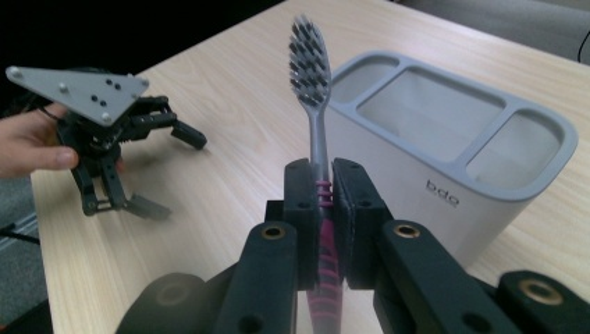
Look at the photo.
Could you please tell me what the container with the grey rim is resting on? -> A light wooden table
Please report the distance between the lens and the grey holder @ (x=447, y=167). (Unit: cm) Leave out the unit. -> 16.4
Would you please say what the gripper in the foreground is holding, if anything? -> A grey and pink toothbrush
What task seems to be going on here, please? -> Putting a toothbrush in a holder
If you stretched a string from point (x=89, y=205) straight to the grey holder @ (x=447, y=167), how long would it be? (Unit: cm) Leave out the unit. -> 28.3
What's the z-distance of point (x=121, y=181) from the camera? (Unit: cm) Leave out the unit. -> 35.7
